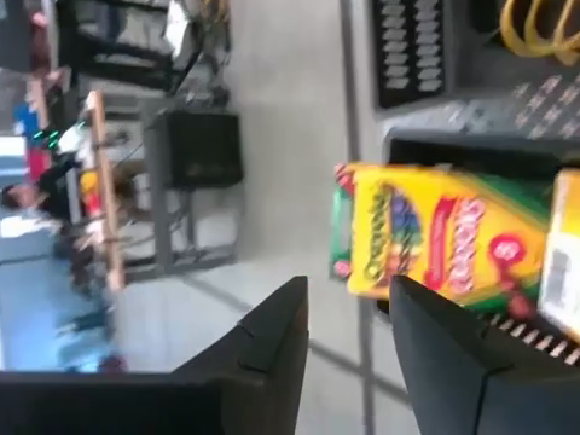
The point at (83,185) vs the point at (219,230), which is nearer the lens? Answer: The point at (83,185).
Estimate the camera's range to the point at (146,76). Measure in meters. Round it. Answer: Roughly 3.1 m.
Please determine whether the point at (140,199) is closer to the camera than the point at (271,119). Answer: Nope.
